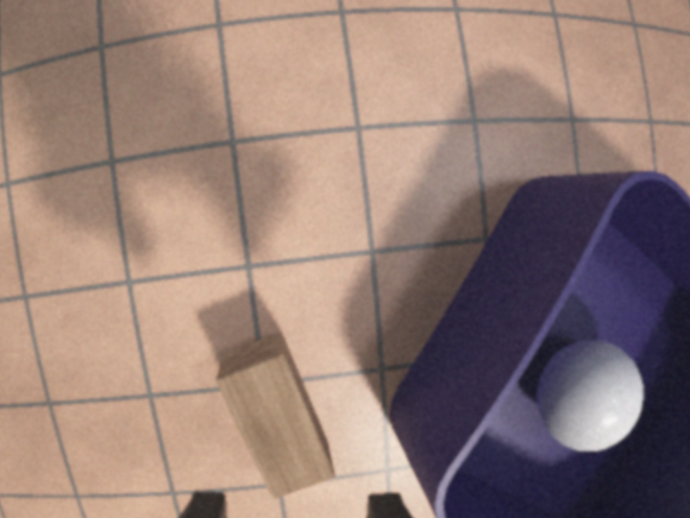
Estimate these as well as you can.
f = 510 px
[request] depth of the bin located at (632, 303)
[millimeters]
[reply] 263 millimeters
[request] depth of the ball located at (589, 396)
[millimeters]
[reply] 209 millimeters
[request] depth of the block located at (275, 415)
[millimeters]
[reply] 205 millimeters
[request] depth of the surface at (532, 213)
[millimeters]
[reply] 218 millimeters
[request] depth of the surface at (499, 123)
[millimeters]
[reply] 244 millimeters
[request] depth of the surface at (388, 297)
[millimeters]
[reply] 246 millimeters
